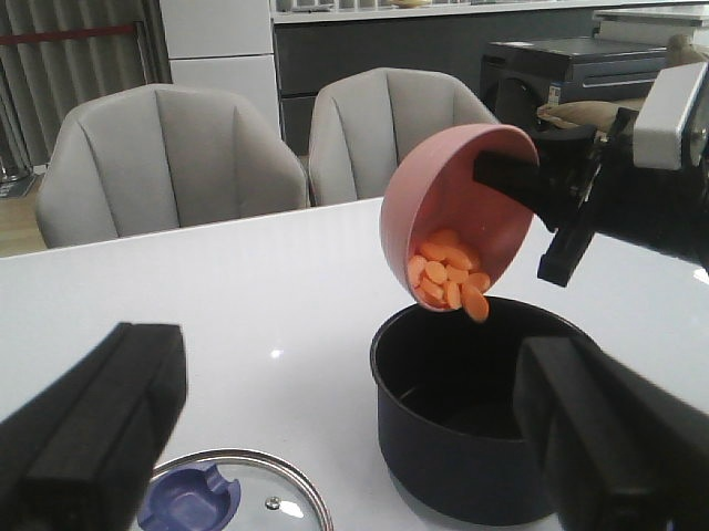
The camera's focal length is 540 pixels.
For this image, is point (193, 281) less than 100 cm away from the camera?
Yes
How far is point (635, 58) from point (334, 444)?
179.9 cm
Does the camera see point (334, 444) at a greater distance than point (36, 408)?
Yes
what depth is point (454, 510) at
37.5 cm
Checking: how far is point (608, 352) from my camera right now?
53.1 cm
